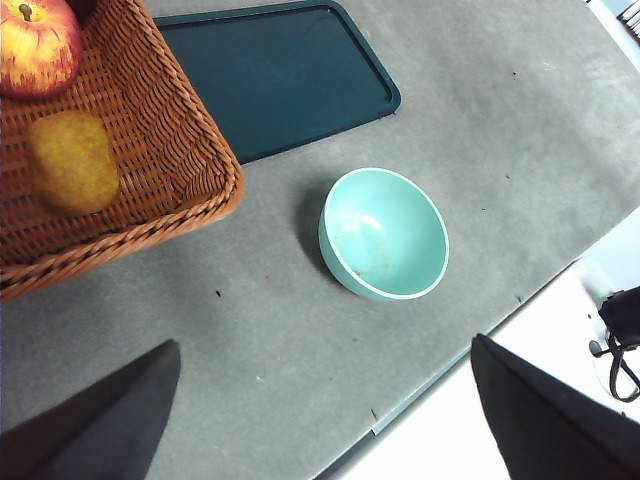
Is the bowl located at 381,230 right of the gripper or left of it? right
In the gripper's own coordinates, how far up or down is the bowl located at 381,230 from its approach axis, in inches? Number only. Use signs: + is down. 3.0
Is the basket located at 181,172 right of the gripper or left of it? left
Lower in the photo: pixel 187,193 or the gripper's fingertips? the gripper's fingertips
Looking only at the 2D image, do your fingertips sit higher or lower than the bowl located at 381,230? lower
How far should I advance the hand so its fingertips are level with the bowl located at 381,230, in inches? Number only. 12.4
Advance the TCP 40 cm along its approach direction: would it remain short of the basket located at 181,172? no
